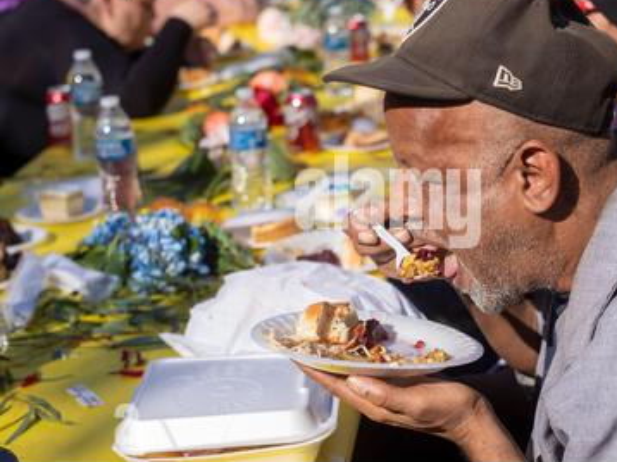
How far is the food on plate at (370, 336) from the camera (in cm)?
219.7
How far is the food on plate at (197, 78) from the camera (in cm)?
544.5
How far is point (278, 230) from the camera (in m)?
3.279
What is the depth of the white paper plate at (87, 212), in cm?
356.4
